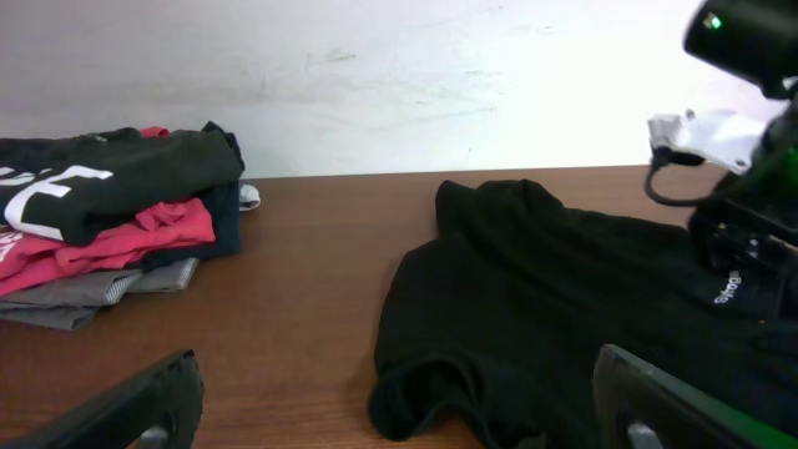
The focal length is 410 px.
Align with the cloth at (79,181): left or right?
Left.
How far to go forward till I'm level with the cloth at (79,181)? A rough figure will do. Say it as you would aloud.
Twenty-five centimetres.
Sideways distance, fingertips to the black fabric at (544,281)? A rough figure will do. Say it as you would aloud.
Thirteen centimetres right.
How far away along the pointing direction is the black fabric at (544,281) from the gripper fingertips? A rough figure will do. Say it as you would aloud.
Twenty-five centimetres.
